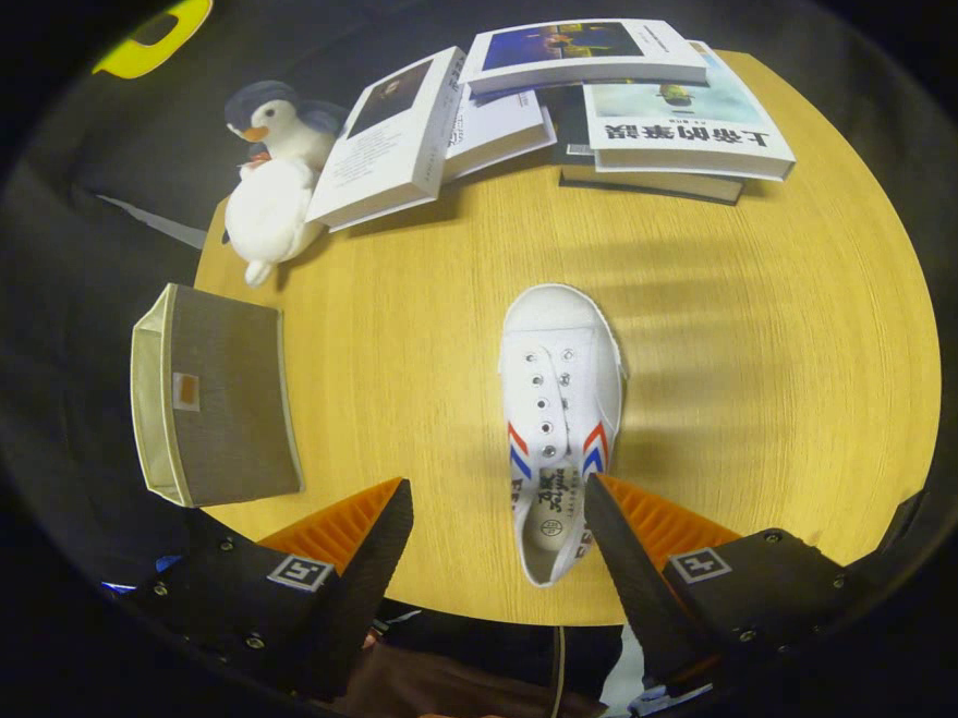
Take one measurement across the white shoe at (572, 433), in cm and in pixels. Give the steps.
True span: about 8.0 cm
Opposite edges: (507, 439), (620, 429)
Apparent span = sqrt((620 - 507)^2 + (439 - 429)^2) = 113 px
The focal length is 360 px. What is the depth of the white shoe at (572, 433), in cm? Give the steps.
Depth = focal length * true span / apparent span = 360 * 8.0 / 113 = 25.5 cm
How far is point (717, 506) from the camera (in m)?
0.23
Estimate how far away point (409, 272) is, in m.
0.36
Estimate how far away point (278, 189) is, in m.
0.33
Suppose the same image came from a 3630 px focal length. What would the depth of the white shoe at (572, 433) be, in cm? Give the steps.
Depth = focal length * true span / apparent span = 3630 * 8.0 / 113 = 257.0 cm
